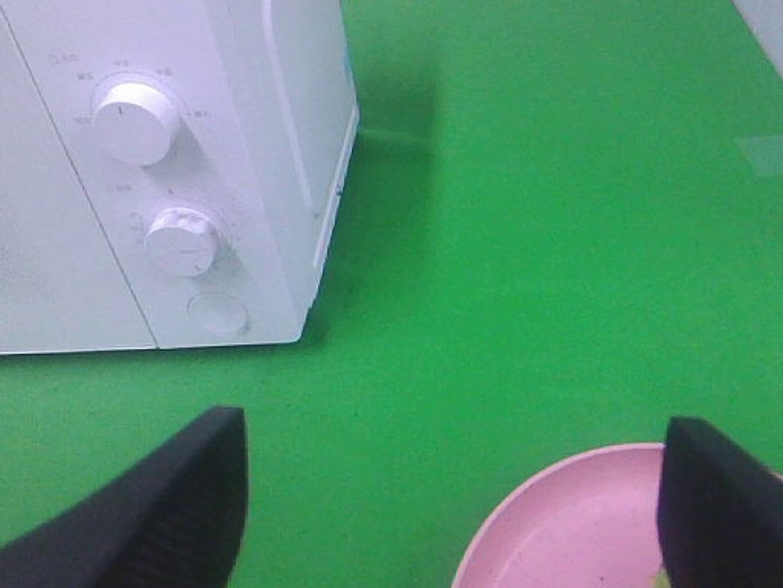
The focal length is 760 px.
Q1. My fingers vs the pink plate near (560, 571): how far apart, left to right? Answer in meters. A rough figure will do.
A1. 0.05 meters right

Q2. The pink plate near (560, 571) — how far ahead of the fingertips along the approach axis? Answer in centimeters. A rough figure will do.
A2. 19 centimeters

